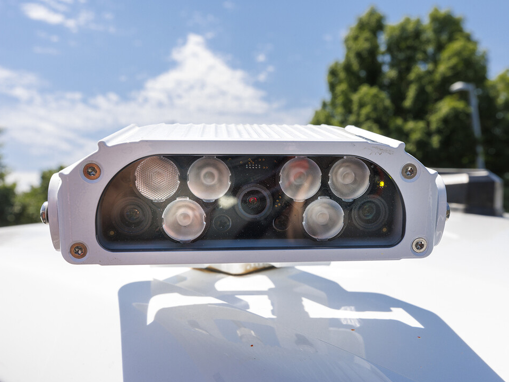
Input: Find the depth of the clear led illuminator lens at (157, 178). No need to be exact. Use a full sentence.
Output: Relative to the camera, the clear led illuminator lens at (157, 178) sits at a depth of 21 centimetres.
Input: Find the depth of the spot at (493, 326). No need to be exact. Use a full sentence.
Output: Relative to the camera, the spot at (493, 326) sits at a depth of 21 centimetres.
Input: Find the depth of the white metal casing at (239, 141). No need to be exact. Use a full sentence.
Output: Relative to the camera, the white metal casing at (239, 141) sits at a depth of 19 centimetres.
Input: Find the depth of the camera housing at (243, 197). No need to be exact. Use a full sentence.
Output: Relative to the camera, the camera housing at (243, 197) sits at a depth of 22 centimetres.
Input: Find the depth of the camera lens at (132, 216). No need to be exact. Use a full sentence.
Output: Relative to the camera, the camera lens at (132, 216) sits at a depth of 22 centimetres.
